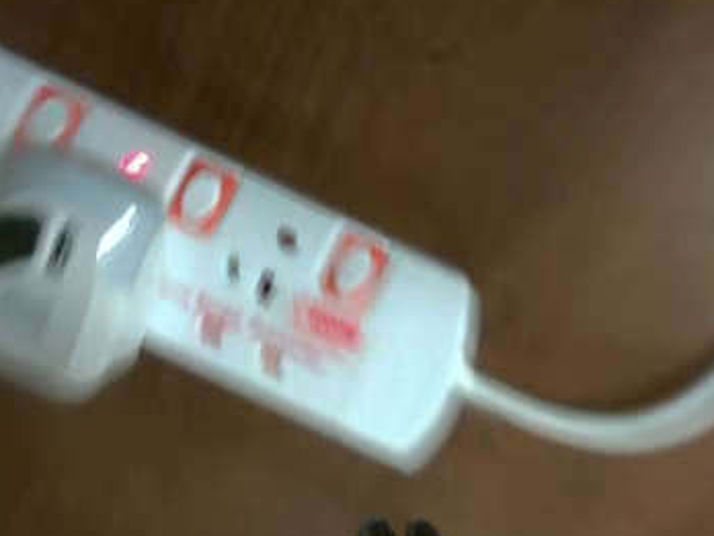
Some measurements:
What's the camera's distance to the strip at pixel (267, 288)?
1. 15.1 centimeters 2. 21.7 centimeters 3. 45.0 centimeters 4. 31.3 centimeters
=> 2
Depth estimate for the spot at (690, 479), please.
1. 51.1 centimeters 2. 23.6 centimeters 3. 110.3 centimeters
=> 2
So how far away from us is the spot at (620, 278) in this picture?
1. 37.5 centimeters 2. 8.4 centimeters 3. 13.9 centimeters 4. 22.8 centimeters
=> 4
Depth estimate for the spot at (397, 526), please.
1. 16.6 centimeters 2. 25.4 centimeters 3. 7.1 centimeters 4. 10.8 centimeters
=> 2
